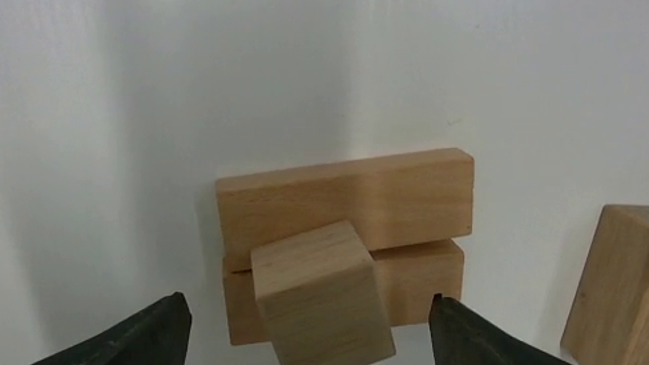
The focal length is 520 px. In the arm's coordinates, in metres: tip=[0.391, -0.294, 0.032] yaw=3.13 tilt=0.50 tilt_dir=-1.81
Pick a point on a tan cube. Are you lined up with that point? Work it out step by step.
Tan cube: at (321, 305)
Where the gripper would land: (307, 310)
Error right in the picture ≈ 0.002 m
Error up in the picture ≈ 0.012 m
Picture right, in the arm's axes = (cos(yaw), sin(yaw)) = (cos(3.13), sin(3.13)) = (-1.000, 0.012)
Picture up, in the arm's axes = (-sin(yaw), cos(yaw)) = (-0.012, -1.000)
Move = error right * picture right + error up * picture up = 0.002 * (-1.000, 0.012) + 0.012 * (-0.012, -1.000) = (-0.002, -0.012) m
Goal = tip + move = (0.391, -0.294) + (-0.002, -0.012) = (0.389, -0.306) m
Distance to move = sqrt((-0.002)^2 + (-0.012)^2) = 0.012 m
Lined up (within 0.02 m)? 0.012 < 0.02, so yes
